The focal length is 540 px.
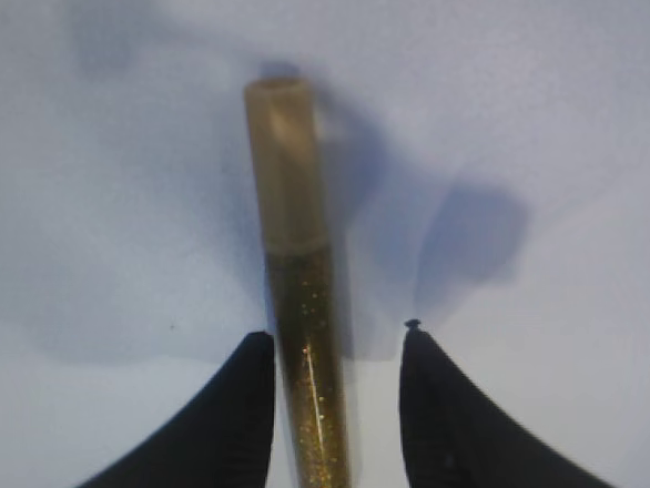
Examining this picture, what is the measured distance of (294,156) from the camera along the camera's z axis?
3.81 inches

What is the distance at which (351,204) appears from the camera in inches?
4.49

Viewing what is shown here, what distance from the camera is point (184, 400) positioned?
0.140 metres

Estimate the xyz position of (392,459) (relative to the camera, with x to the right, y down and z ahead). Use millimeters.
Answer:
(18, 59, 151)

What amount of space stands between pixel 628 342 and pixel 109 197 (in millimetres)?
123

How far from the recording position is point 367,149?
108mm

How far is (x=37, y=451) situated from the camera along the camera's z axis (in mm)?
148

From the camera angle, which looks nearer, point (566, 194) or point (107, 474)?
point (107, 474)

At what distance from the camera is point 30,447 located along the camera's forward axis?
14.7cm

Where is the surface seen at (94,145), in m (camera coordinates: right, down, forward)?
(-0.045, -0.019, 0.107)

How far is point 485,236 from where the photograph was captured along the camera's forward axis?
0.387ft

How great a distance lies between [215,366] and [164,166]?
5.2 centimetres

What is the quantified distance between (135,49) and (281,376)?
3.02 inches

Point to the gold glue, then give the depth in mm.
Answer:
(297, 314), 113 mm

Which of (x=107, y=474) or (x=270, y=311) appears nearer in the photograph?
(x=107, y=474)

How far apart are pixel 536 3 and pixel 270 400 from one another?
0.290 feet

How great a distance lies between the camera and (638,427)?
0.147m

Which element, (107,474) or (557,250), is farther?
(557,250)
